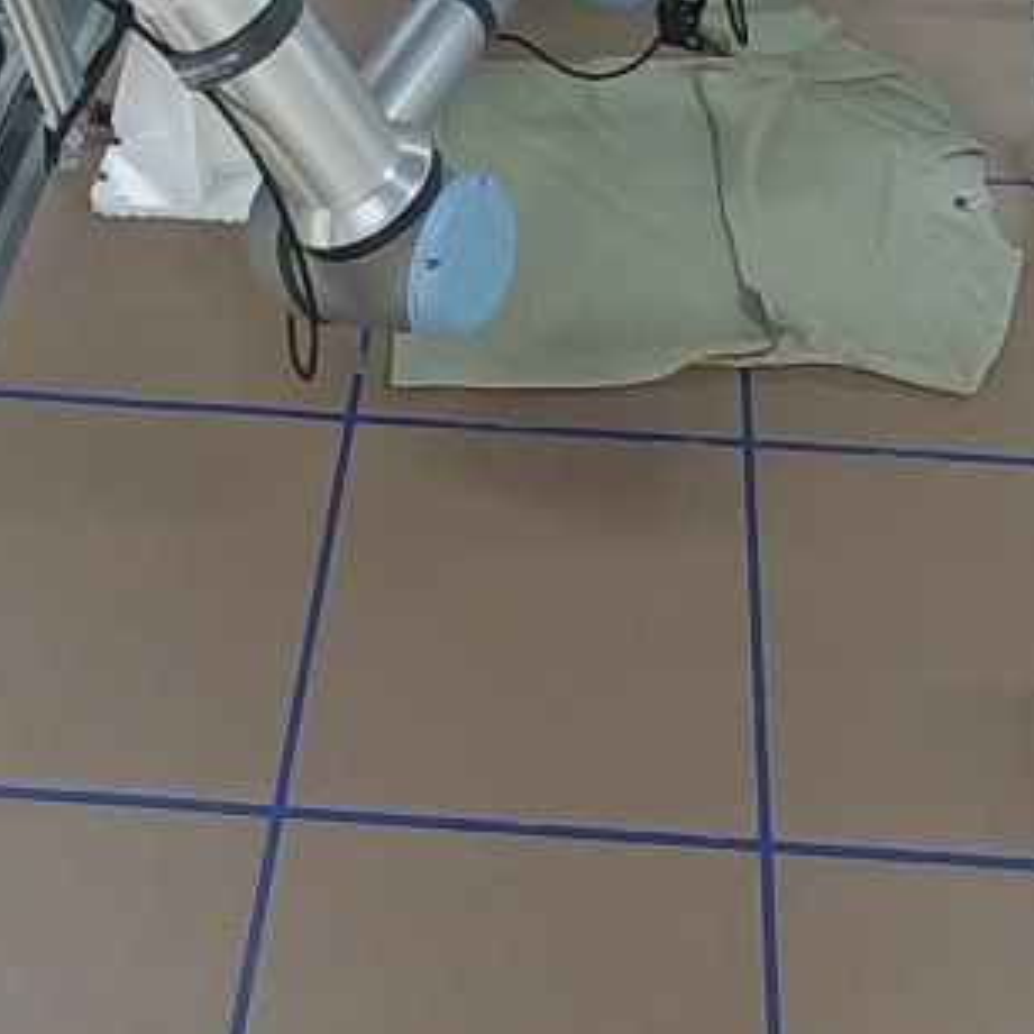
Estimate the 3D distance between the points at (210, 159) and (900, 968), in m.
1.068
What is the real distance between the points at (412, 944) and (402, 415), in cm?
51.5
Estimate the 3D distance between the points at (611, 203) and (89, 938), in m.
0.924
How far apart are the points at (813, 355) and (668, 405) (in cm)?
16.1
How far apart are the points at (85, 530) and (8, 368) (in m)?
0.226
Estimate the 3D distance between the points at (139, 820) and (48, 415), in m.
0.448
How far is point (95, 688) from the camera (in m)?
1.086
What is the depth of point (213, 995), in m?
0.942
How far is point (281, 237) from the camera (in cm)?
90.8
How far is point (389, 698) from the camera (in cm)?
108.3
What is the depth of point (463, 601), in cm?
113.1
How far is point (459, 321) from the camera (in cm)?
86.8
